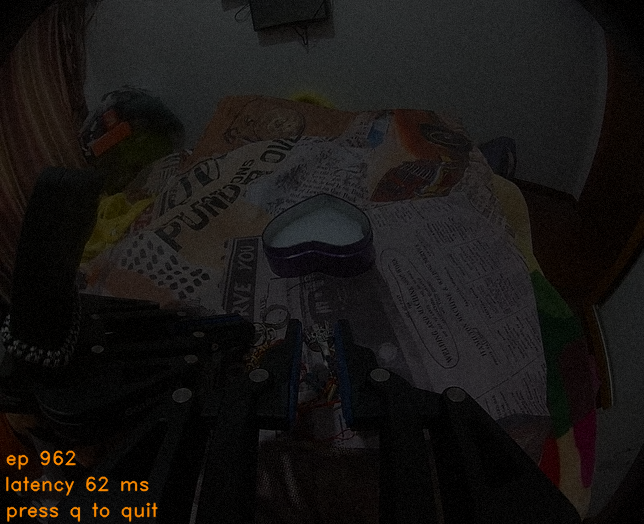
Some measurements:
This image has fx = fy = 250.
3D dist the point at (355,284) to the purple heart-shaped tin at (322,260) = 3.4 cm.
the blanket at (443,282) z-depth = 19.1 cm.
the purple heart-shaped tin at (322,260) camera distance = 21.2 cm.
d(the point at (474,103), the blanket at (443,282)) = 140.8 cm.
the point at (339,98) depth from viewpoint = 113.2 cm.
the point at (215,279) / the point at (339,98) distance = 132.7 cm.
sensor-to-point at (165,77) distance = 105.2 cm.
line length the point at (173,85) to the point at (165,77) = 9.6 cm.
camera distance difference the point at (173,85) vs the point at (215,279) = 89.5 cm.
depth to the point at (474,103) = 93.3 cm.
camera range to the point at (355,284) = 20.4 cm.
